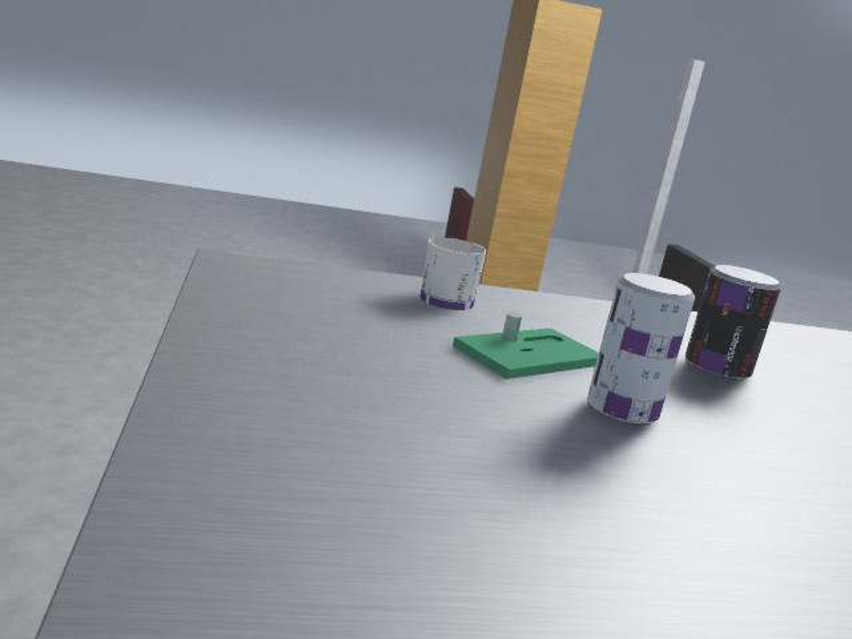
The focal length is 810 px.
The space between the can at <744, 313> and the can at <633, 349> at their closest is 0.154 meters.
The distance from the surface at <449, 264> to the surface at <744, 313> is 0.320 meters.
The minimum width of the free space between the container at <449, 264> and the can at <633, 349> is 0.228 meters.
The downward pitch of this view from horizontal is 18 degrees.
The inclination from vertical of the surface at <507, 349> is 90 degrees.
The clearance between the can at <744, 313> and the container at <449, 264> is 0.245 meters.
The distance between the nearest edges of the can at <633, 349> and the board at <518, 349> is 0.054 meters.
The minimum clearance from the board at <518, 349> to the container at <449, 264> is 0.092 meters.
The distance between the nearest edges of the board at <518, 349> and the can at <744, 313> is 0.114 meters.
